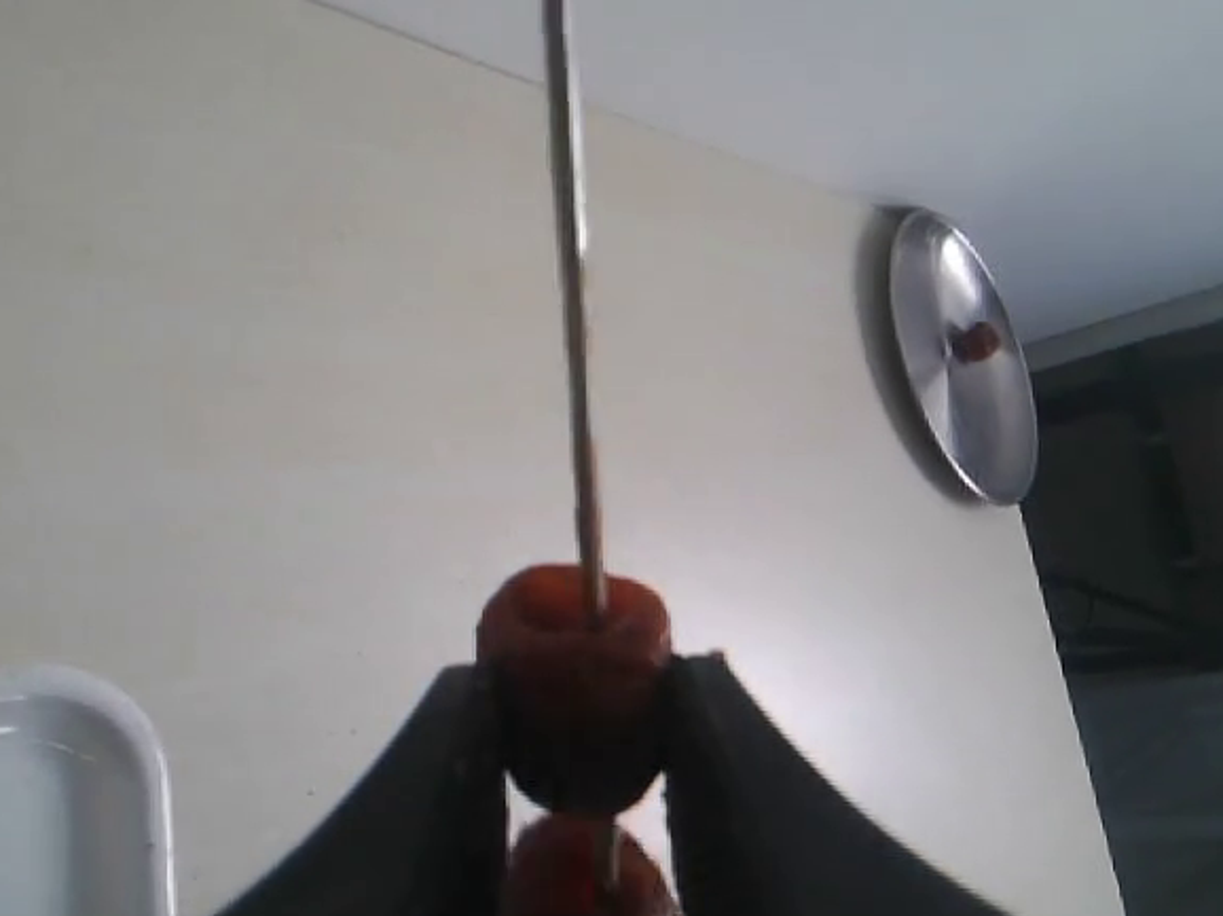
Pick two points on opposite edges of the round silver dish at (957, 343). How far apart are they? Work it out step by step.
Physical span ≈ 20.9 cm
Edge pixels: (906, 219), (1018, 500)
Span in pixels = sqrt((1018 - 906)^2 + (500 - 219)^2) = 302 px
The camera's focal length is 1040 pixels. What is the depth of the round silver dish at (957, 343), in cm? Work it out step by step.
Distance from the camera = focal length * physical span / span in pixels = 1040 * 20.9 / 302 = 72.0 cm
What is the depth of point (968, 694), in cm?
61.5
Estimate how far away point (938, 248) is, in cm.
74.2
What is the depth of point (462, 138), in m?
0.408
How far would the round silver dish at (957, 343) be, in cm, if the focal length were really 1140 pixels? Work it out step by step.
Distance from the camera = focal length * physical span / span in pixels = 1140 * 20.9 / 302 = 78.9 cm
